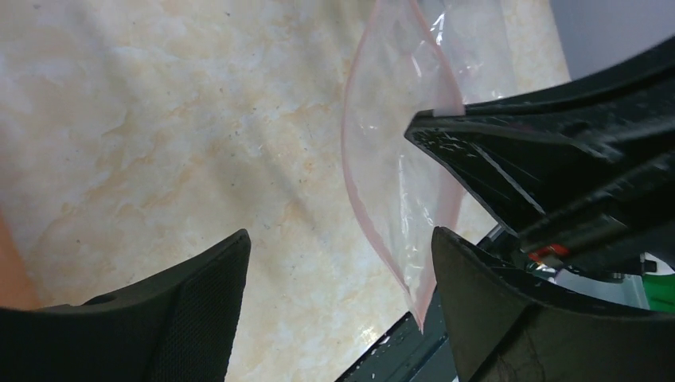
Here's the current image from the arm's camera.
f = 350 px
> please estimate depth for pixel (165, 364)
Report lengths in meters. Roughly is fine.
0.08 m
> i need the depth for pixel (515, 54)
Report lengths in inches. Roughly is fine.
20 in
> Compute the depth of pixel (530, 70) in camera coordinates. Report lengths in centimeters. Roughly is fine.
53 cm
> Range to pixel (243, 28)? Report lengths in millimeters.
306 mm
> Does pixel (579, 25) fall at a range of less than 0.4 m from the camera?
nope
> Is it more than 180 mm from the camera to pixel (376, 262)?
yep
